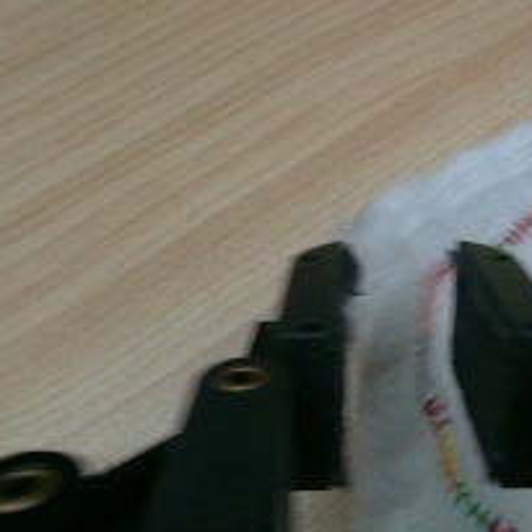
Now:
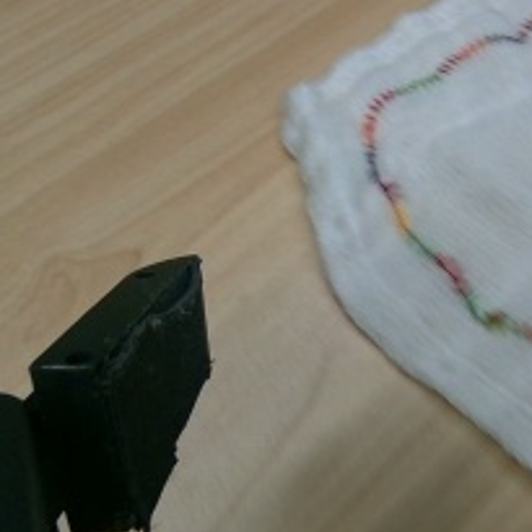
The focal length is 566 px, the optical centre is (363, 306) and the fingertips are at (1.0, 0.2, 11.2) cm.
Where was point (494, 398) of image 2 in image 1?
out of view
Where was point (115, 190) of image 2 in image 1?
[86, 363]
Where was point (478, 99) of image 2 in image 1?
out of view
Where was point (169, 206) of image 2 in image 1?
[151, 395]
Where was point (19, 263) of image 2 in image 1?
out of view
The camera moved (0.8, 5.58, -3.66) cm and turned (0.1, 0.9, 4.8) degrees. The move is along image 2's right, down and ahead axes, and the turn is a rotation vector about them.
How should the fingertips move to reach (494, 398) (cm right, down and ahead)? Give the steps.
In image 1: out of view, so can't triangulate
Depth ≈ 13.5 cm
Right of the camera = (x − centre x) × depth / focal length = (494 − 363) × 13.5 / 566 = 3.1 cm
Down from the camera = (y − centre y) × depth / focal length = (398 − 306) × 13.5 / 566 = 2.2 cm
Offset = (right, down, depth) − fingertips = (3.1, 2.2, 13.5) − (1.0, 0.2, 11.2) = (2.1, 2.0, 2.3) cm
Would the fingertips close on that exact spot? no
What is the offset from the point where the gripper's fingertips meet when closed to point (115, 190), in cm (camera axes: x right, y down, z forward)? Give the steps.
In image 1: (86, 363)
Lens distortion: small
Corrected for the turn = (86, 363) rotated by (-0.1, -0.9, -4.8) degrees = (81, 388)
Disparity in y = 388 − 190 = 198 px
Pixels from centre = 388 − 306 = 82 px
Depth = (focal length × move down − pixels from centre × move ahead) / disparity = (566 × 5.58 − 82 × (-3.66)) / 198 = (3158.28 − (-300.12)) / 198 = 3458.4 / 198 = 17.5 cm
Right of the camera = (x − centre x) × depth / focal length = (115 − 363) × 17.5 / 566 = -7.7 cm
Down from the camera = (y − centre y) × depth / focal length = (190 − 306) × 17.5 / 566 = -3.6 cm
Offset = (right, down, depth) − fingertips = (-7.7, -3.6, 17.5) − (1.0, 0.2, 11.2) = (-8.7, -3.8, 6.3) cm
Would the fingertips close on that exact spot? no
